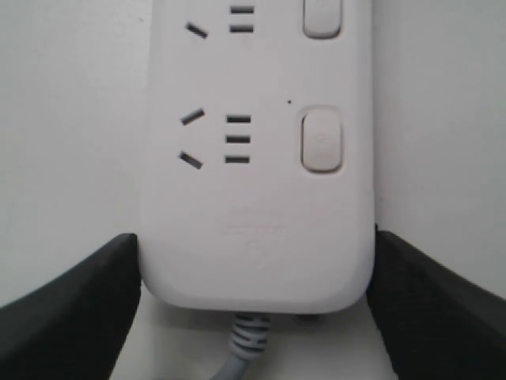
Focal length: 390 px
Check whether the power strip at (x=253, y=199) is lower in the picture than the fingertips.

no

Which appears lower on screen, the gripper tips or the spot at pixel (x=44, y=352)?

the spot at pixel (x=44, y=352)

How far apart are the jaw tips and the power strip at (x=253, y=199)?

approx. 2.5 cm

